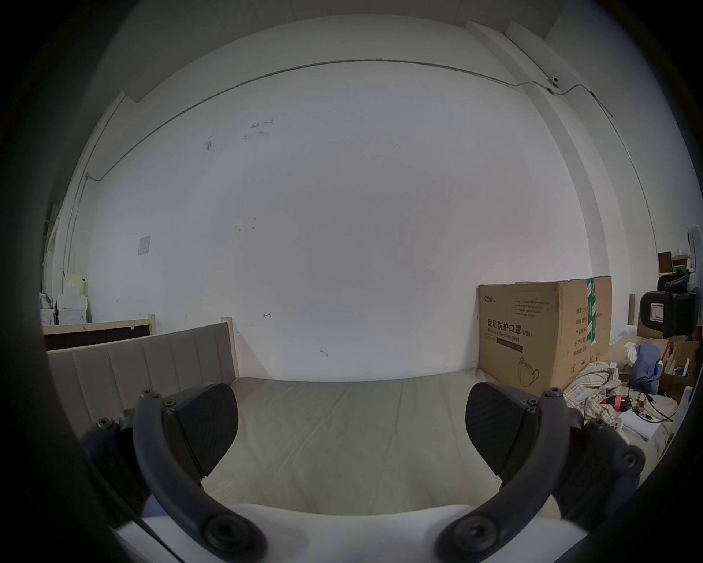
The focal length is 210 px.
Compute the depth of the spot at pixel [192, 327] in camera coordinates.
117.2 centimetres.
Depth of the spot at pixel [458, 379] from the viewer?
94.2 centimetres.
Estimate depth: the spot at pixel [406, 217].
113.4 centimetres.
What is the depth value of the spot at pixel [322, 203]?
116.7 centimetres.
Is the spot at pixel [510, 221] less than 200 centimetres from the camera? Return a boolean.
True
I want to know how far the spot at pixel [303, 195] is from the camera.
117.6 centimetres.
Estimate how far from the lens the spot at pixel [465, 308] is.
109.3 centimetres.
